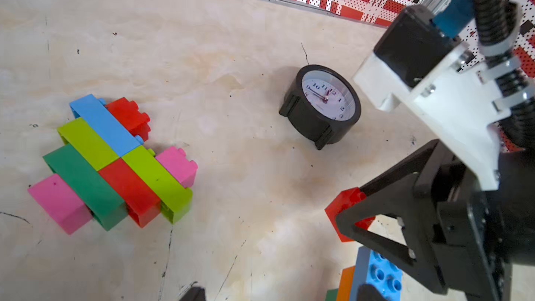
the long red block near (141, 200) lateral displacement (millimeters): left 110
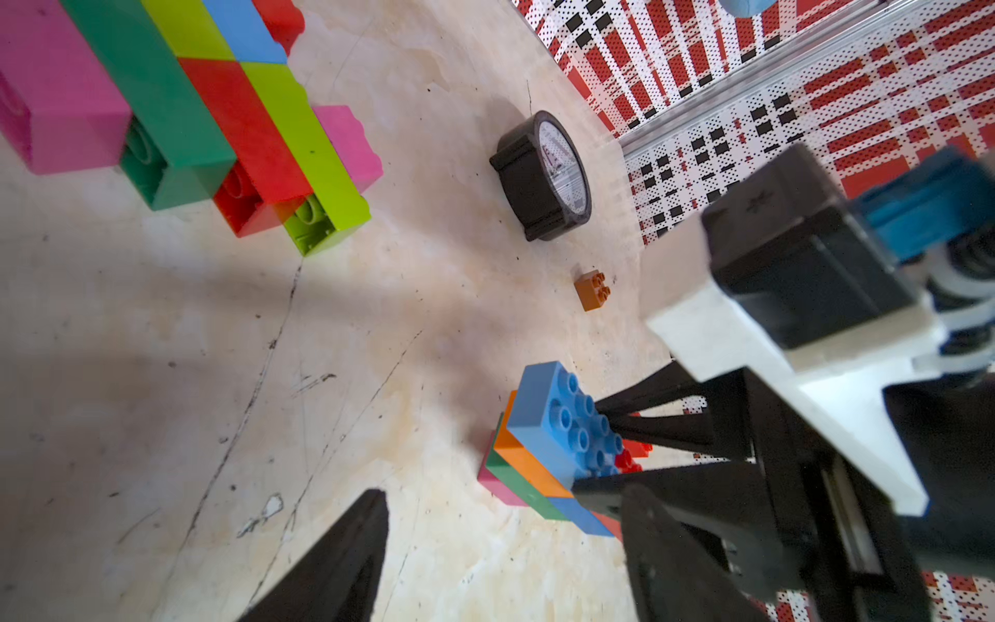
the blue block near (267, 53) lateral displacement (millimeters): left 91
